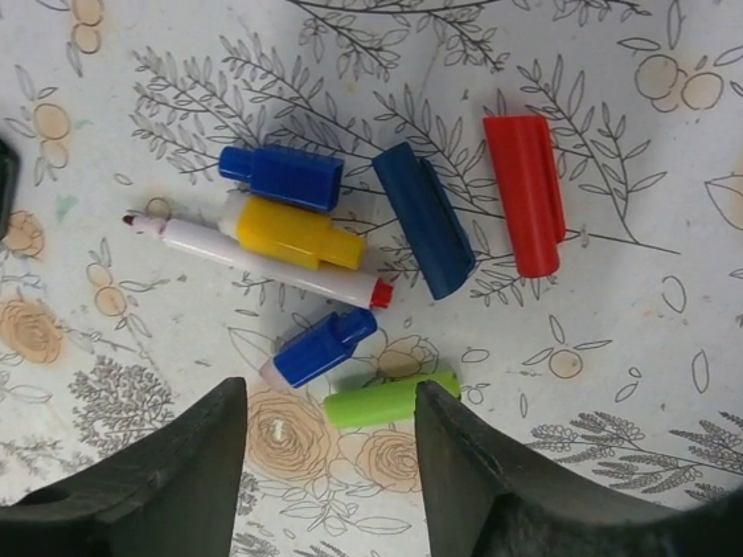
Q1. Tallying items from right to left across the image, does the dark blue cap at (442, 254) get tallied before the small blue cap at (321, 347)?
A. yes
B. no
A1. A

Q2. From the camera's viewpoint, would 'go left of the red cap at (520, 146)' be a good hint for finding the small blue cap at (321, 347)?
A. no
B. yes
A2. B

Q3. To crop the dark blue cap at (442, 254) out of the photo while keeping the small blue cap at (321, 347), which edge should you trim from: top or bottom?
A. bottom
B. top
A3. B

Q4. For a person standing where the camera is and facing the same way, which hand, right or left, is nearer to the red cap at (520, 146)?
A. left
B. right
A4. B

